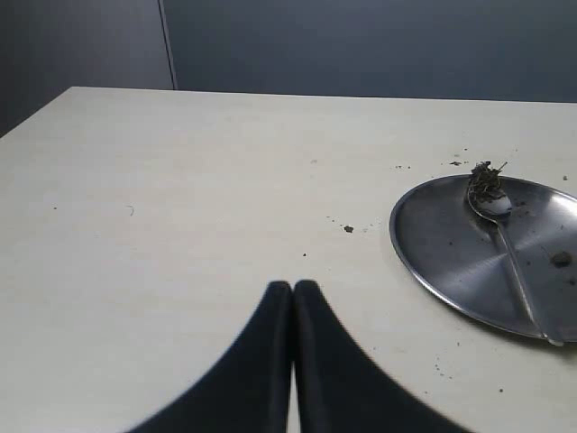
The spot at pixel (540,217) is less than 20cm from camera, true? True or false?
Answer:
False.
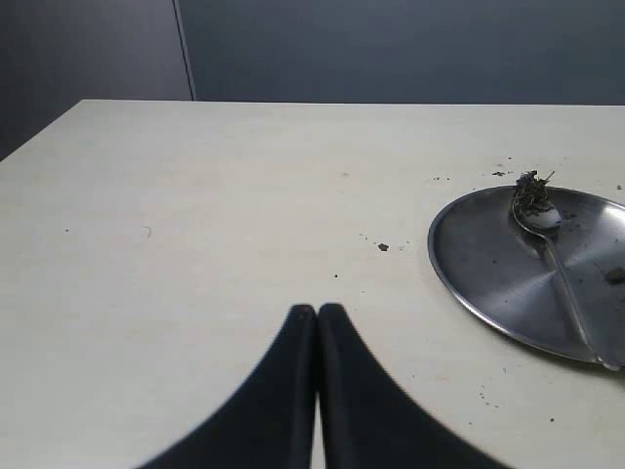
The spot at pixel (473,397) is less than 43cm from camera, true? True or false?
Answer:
True.
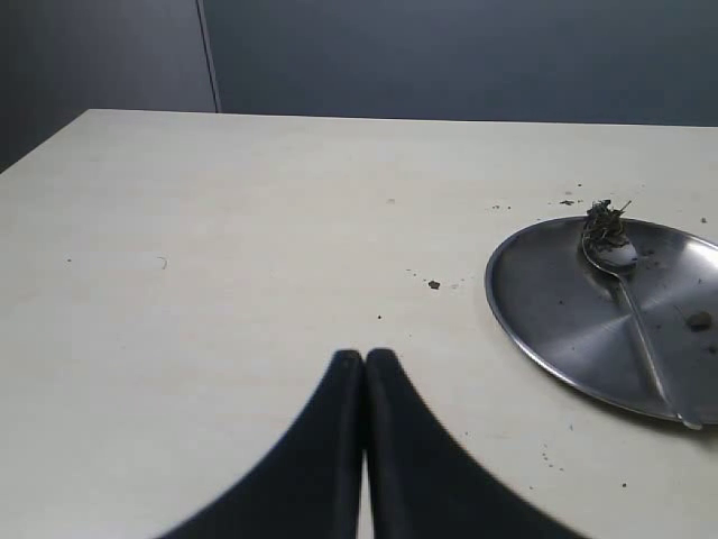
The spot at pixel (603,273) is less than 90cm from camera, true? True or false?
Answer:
True.
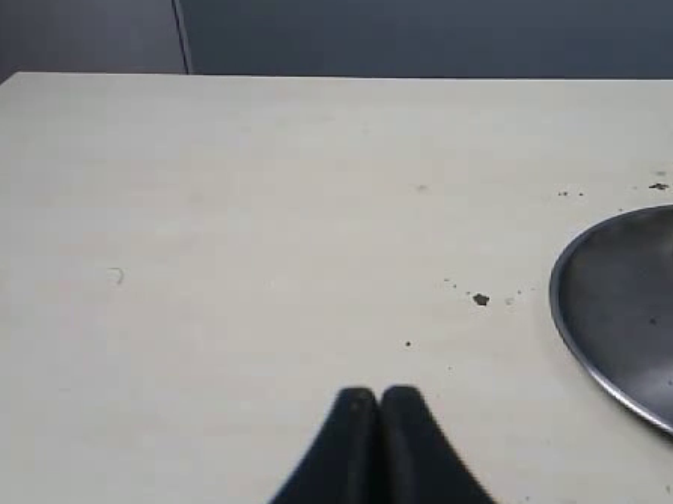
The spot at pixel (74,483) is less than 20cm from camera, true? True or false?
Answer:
False.
